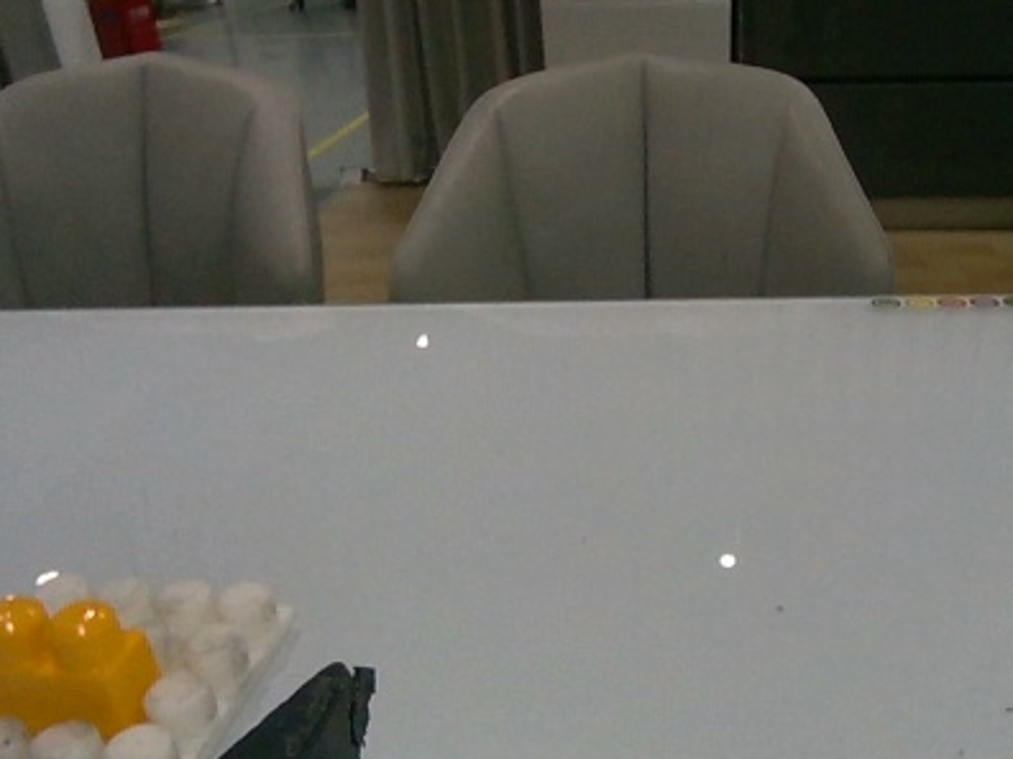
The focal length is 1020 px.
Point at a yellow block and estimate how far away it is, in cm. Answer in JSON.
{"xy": [47, 670], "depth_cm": 41.2}
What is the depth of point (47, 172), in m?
1.012
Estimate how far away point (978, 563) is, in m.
0.560
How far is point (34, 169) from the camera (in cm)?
101.3
